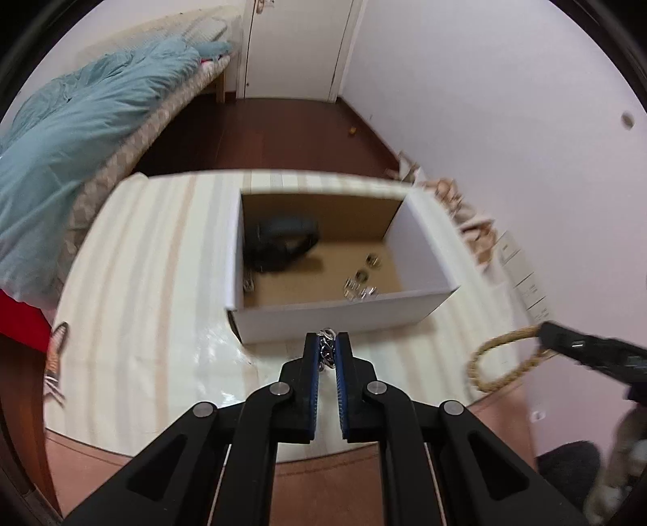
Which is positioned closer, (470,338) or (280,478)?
(280,478)

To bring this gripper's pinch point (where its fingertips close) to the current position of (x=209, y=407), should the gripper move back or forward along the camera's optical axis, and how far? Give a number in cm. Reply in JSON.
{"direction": "back", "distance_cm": 6.3}

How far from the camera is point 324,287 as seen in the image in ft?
0.82

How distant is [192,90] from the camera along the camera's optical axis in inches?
28.59

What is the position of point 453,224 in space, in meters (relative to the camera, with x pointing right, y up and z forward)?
(0.215, 0.083, 0.368)

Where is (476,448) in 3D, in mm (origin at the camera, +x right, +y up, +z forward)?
(44, -51, 49)

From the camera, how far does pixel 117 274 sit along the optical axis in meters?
0.21

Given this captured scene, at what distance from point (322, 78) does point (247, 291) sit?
2345 mm

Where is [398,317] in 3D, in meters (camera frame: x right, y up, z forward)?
(0.067, -0.039, 0.216)

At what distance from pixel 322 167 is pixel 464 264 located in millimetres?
1057

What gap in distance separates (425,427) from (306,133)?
1666mm

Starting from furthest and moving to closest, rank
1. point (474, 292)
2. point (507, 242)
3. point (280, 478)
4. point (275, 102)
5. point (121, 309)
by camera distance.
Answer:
point (275, 102) → point (507, 242) → point (474, 292) → point (121, 309) → point (280, 478)

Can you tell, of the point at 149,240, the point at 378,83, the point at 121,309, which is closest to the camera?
the point at 121,309

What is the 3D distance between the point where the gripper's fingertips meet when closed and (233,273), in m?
0.08

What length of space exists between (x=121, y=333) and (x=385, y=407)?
243mm

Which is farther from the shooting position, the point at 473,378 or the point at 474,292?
the point at 474,292

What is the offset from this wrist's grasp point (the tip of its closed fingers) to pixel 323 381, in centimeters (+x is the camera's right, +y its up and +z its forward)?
(-0.1, -5.7, 6.8)

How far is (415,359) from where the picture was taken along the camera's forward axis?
0.734ft

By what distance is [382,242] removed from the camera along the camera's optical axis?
0.30 metres

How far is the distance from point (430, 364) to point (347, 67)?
243.9 cm

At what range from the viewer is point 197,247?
9.81 inches

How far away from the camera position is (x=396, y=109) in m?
1.19

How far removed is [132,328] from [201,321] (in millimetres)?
76

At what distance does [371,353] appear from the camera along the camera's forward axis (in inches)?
8.67

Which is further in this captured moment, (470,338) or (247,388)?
(470,338)

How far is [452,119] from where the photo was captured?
2.642 ft

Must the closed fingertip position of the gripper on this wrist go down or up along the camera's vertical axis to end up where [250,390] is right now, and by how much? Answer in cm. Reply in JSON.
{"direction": "down", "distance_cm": 6.0}
